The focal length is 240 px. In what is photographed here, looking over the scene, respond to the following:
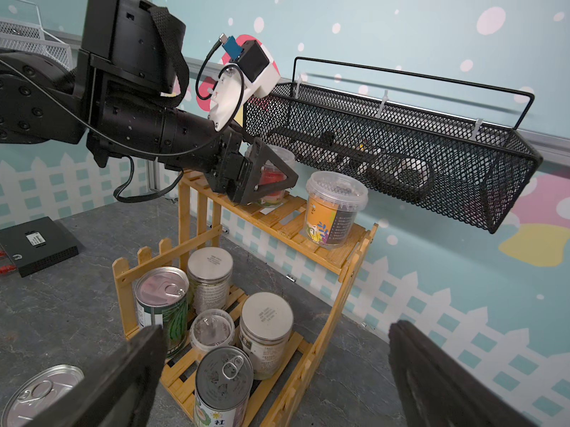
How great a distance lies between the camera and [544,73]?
0.334 meters

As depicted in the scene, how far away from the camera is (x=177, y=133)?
0.790ft

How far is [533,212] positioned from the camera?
38.8 centimetres

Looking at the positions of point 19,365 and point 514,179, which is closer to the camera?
point 514,179

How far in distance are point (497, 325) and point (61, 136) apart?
2.247 feet

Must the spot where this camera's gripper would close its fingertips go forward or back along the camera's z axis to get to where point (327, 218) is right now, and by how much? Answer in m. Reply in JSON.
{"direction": "forward", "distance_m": 0.168}

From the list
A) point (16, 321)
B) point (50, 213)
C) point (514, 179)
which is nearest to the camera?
point (514, 179)

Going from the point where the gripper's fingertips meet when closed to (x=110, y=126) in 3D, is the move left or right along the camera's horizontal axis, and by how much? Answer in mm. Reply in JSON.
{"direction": "left", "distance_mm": 155}

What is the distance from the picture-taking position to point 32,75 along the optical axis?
6.69 inches

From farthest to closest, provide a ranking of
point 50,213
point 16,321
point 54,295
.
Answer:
point 50,213, point 54,295, point 16,321

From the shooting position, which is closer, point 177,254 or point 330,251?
point 330,251

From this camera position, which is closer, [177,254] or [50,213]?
[177,254]

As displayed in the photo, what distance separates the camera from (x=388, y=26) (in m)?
0.406

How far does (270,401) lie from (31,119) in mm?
447

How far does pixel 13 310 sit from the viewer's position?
42.0 centimetres

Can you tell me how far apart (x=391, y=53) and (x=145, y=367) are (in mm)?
510

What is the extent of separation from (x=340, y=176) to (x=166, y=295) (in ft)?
0.976

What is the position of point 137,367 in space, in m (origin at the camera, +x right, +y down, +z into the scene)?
(-0.049, 0.048, 0.079)

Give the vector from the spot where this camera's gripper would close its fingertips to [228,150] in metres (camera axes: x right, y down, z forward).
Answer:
(-0.058, -0.111, 0.157)

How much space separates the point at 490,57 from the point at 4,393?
0.831 metres

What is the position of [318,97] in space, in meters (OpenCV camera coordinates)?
(0.065, -0.211, 0.463)

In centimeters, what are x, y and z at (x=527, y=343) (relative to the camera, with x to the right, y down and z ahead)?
(42.7, 21.4, 44.5)

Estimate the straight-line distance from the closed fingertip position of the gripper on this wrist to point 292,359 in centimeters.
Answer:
41.8

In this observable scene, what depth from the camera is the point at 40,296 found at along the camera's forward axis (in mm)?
452

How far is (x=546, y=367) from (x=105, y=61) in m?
0.749

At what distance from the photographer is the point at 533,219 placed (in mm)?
392

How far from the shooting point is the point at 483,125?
0.356 metres
